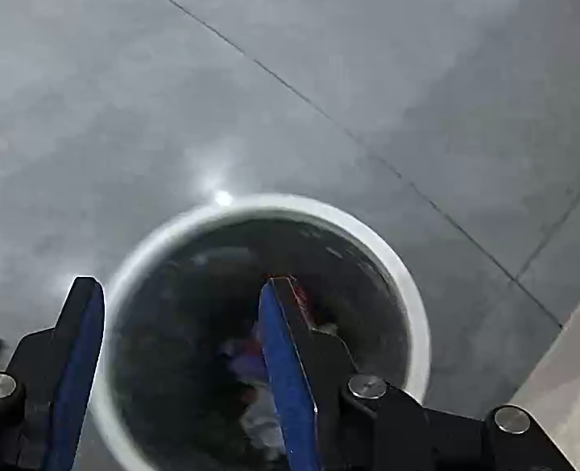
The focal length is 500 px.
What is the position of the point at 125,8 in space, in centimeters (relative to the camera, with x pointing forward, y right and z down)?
(96.0, -34.8, -49.5)

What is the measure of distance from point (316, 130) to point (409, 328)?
1.551 feet

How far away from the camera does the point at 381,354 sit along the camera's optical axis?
1.335ft

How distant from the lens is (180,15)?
0.92m

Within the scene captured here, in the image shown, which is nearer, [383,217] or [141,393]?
[141,393]

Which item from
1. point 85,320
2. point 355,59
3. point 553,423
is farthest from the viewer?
point 355,59

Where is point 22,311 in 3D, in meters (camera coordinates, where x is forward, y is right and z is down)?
(0.655, -0.386, 0.125)

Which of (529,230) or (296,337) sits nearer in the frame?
(296,337)

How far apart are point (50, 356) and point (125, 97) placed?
82.3 centimetres

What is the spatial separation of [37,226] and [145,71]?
353 mm

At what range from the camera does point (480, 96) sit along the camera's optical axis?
0.75m

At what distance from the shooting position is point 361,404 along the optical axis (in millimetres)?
90

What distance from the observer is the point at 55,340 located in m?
0.10

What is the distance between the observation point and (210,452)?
447 mm

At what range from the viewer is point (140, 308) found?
0.39m

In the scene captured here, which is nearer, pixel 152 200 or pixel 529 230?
pixel 529 230

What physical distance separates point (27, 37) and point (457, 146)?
94.7cm

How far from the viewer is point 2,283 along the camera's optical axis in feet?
2.22

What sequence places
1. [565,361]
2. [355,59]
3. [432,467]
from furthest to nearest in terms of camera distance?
[355,59]
[565,361]
[432,467]

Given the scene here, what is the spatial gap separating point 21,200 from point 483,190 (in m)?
0.73

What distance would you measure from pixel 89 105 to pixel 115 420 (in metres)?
0.67

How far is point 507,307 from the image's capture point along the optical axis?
0.60 metres

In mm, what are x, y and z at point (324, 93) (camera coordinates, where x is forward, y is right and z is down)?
(783, 60, -226)
